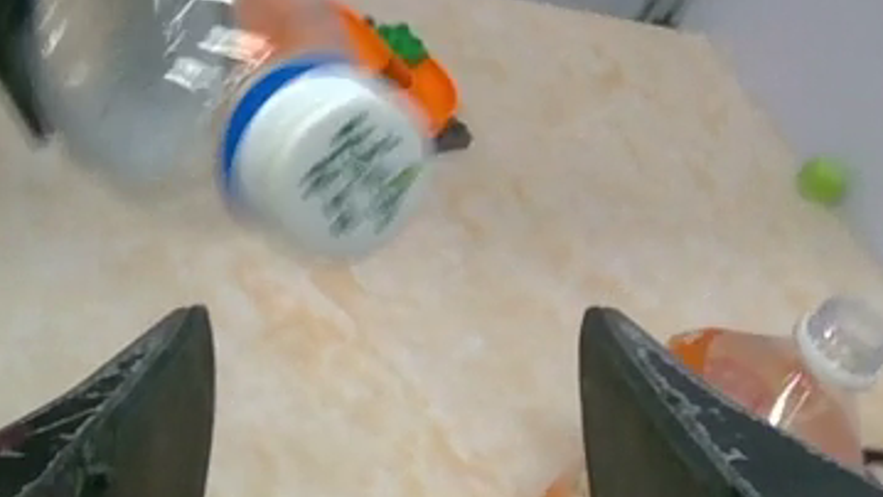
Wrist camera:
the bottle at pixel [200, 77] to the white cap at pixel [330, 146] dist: 0.032 m
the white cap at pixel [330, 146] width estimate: 0.032 m
